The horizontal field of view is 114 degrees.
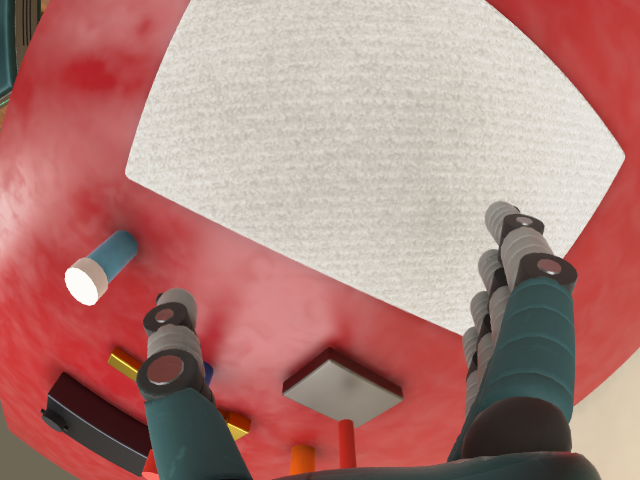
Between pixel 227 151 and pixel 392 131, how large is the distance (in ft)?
0.331

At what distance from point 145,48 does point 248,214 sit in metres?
0.137

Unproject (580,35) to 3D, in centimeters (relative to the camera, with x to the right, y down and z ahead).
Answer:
(19.7, -15.5, 15.0)

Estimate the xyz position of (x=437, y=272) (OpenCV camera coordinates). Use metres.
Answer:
(0.086, 0.024, 0.224)

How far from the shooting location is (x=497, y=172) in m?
0.190

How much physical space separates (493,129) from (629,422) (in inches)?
25.73

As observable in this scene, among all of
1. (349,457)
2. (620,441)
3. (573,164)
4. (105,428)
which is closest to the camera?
(573,164)

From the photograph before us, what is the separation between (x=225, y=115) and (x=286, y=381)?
0.238 meters

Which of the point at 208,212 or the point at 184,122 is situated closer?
the point at 184,122

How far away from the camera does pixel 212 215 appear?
0.205 metres

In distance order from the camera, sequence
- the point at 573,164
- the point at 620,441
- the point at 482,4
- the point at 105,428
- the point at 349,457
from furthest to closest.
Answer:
the point at 620,441 → the point at 105,428 → the point at 349,457 → the point at 573,164 → the point at 482,4

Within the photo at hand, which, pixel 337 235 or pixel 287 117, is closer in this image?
pixel 287 117

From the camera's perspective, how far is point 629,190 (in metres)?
0.201

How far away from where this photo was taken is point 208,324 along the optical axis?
0.861 feet

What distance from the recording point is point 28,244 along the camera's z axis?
0.757ft

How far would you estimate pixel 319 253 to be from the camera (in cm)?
21.7

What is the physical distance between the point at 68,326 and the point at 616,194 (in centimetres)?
57.8

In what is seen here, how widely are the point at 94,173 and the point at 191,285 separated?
0.396 ft

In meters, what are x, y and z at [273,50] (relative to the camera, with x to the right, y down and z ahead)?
(-0.027, -0.109, 0.161)

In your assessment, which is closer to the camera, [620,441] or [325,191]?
[325,191]

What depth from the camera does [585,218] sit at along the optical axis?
0.202 metres

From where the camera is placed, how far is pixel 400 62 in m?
0.163

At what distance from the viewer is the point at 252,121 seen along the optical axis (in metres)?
0.179
